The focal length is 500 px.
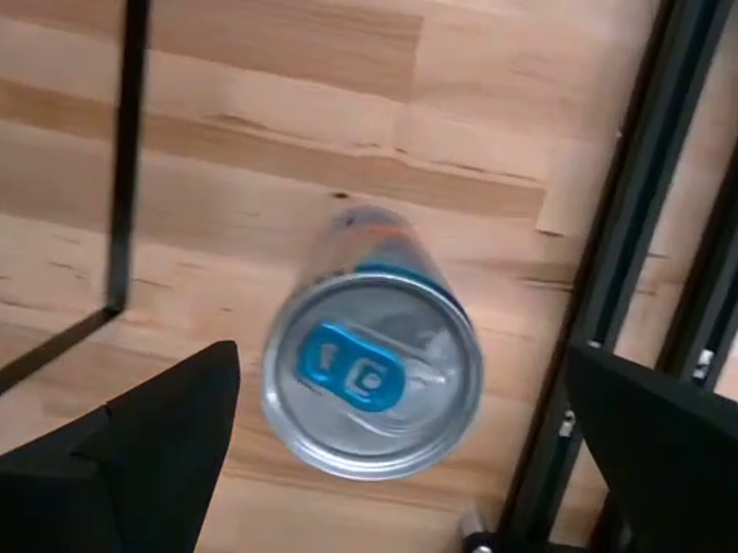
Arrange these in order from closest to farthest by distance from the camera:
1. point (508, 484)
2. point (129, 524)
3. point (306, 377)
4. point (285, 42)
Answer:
point (129, 524)
point (306, 377)
point (285, 42)
point (508, 484)

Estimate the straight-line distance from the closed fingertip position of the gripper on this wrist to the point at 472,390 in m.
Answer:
0.018

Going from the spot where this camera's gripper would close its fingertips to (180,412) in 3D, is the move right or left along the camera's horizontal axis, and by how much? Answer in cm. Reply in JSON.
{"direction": "left", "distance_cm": 3.9}

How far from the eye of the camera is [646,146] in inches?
8.57

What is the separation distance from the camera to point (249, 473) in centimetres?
27.8

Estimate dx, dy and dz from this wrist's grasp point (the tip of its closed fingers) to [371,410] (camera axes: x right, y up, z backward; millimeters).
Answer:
(-10, -13, -7)

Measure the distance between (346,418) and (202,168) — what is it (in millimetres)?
163

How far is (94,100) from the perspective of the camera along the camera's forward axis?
0.228 m

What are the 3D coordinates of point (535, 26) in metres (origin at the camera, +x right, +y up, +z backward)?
(0.074, 0.111, -0.220)

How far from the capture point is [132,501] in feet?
0.213

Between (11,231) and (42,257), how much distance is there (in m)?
0.019

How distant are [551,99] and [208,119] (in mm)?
158

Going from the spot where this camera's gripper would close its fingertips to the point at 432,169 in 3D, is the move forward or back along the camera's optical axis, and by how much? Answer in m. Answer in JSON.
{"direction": "forward", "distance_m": 0.127}

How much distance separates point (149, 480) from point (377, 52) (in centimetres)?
20.4

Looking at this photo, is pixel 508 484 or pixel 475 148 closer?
pixel 475 148

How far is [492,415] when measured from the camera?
268 mm

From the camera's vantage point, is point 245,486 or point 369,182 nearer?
point 369,182

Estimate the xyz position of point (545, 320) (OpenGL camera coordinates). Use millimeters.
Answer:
(90, -22, -255)

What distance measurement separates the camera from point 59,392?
265 mm

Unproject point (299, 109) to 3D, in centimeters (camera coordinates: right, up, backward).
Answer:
(-3.2, 7.7, -22.9)

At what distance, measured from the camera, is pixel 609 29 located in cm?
22.0

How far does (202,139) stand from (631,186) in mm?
197

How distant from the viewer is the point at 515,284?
25.0 cm

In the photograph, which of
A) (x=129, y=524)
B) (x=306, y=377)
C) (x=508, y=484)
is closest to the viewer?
(x=129, y=524)

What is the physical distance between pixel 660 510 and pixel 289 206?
7.71 inches

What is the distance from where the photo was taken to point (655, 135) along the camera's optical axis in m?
0.216

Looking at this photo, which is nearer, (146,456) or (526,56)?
(146,456)
